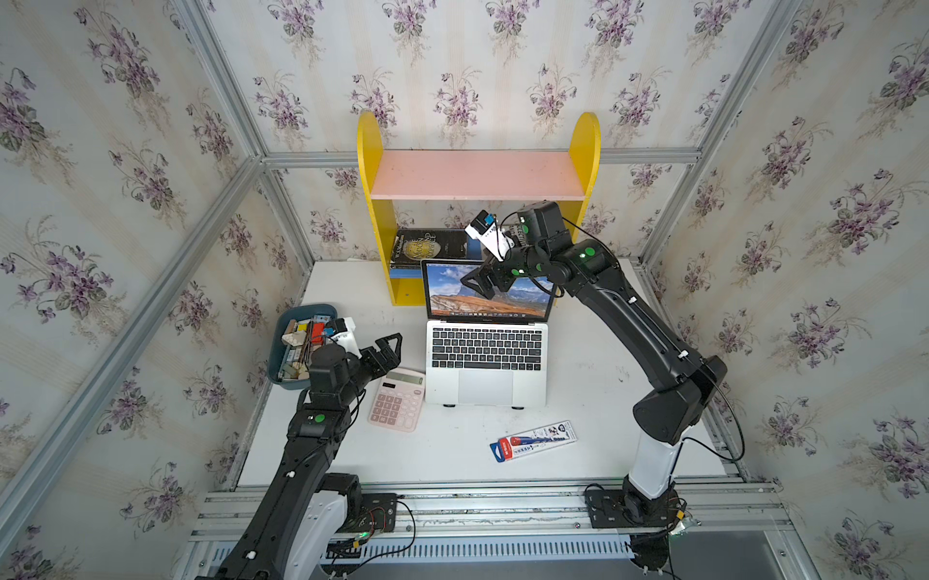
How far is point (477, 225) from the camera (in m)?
0.624
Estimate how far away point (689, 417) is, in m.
0.475
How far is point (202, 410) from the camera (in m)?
0.769
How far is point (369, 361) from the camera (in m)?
0.701
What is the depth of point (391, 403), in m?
0.885
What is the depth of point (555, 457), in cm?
82.8
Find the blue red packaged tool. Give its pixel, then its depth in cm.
(544, 438), 83.6 cm
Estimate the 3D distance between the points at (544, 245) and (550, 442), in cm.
50.8
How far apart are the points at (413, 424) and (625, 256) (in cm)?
93.8
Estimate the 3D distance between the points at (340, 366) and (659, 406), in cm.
48.9
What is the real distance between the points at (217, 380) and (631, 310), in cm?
88.8
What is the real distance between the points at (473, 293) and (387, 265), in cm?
29.8
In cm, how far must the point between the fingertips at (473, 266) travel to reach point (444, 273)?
6.8
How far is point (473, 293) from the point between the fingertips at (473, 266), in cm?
9.0
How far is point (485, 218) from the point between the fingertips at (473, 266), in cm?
14.4
